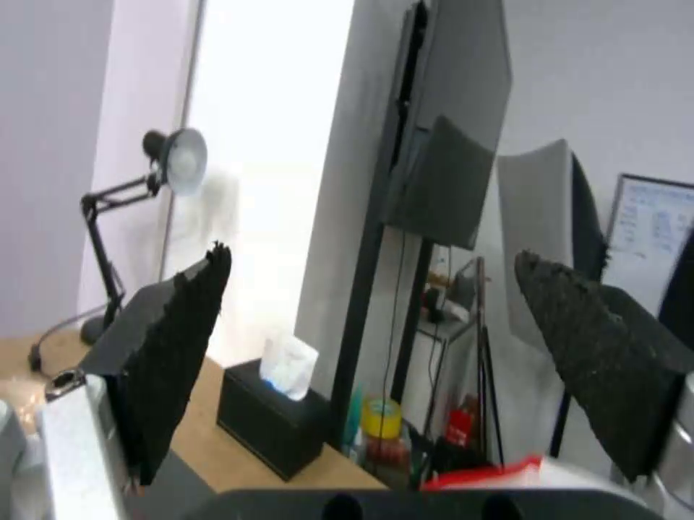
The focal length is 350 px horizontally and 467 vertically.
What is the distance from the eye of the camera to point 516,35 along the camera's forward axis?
2640 millimetres

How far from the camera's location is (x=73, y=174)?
1.19 m

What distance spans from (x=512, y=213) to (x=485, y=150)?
16.16 inches

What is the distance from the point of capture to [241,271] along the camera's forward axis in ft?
3.14

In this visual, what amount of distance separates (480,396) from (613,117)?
1.66 m

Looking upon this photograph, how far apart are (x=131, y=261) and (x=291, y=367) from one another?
2.354ft

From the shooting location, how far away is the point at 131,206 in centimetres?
112.2

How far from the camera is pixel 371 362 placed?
1215mm

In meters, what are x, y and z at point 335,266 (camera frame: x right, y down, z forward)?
(-0.033, 0.015, 0.956)

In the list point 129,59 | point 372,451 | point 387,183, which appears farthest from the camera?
point 129,59

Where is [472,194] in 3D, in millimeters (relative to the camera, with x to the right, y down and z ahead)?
(456, -176, 1284)

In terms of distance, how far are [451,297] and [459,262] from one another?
0.38 meters

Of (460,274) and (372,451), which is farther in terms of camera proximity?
(460,274)

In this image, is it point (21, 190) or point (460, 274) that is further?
point (460, 274)

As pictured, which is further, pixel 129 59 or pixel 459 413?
pixel 459 413

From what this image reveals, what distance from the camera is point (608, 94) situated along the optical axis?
2334 mm

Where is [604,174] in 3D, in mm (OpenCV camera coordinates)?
(1724, -424, 2333)

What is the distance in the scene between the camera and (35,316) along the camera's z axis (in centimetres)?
117.1

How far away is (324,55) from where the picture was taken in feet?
2.77

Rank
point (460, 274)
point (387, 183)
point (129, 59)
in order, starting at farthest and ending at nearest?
point (460, 274) > point (129, 59) > point (387, 183)

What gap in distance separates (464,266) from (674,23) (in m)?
1.69

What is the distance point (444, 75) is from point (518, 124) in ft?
6.93

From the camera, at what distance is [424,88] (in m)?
0.78
